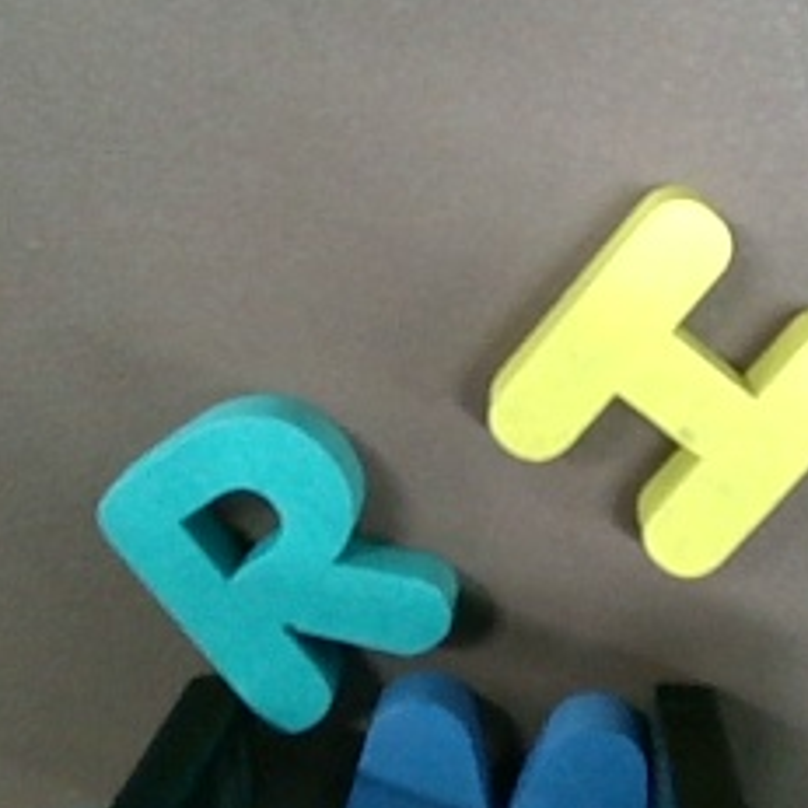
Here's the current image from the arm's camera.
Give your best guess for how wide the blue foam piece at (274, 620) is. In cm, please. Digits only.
2.4
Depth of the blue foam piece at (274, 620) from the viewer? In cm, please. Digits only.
14.0
